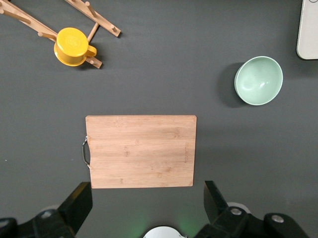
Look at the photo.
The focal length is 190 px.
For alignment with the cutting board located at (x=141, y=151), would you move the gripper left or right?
left

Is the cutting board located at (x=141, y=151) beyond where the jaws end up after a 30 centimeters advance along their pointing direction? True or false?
True

